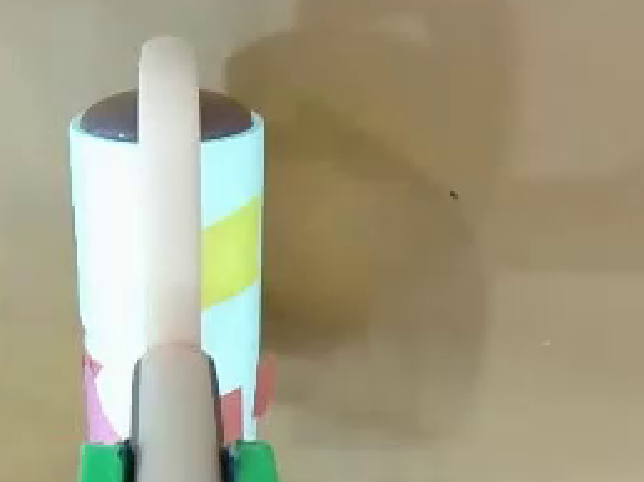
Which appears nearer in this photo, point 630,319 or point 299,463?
point 630,319

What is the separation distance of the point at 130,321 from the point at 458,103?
0.343 ft

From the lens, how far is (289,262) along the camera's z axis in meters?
0.27

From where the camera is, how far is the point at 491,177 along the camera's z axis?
236 millimetres

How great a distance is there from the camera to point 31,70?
27.6 centimetres

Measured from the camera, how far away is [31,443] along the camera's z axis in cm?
34.2

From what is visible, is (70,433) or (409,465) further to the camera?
(70,433)

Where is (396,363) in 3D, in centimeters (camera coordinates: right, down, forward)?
(2.3, 3.6, 26.7)

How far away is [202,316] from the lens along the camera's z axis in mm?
180

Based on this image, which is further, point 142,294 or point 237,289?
point 237,289

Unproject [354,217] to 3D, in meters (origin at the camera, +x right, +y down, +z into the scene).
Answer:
(0.009, -0.007, 0.254)

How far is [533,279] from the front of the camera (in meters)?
0.24

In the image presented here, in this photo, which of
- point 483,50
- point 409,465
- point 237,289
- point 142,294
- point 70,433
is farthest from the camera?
point 70,433

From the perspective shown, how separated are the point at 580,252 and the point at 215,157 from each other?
0.11 m

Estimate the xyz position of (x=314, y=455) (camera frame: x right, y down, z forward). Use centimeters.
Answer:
(-0.2, 7.0, 29.1)

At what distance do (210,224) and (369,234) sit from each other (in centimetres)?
8.7

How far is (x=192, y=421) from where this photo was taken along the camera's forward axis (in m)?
0.14

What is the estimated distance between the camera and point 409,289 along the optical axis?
0.843 ft

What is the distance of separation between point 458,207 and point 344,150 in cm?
3.5

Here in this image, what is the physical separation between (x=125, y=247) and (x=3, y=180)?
140 mm

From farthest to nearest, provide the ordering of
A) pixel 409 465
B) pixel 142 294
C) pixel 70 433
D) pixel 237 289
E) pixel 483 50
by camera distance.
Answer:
pixel 70 433 → pixel 409 465 → pixel 483 50 → pixel 237 289 → pixel 142 294

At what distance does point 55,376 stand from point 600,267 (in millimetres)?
199

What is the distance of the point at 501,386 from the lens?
0.842 ft
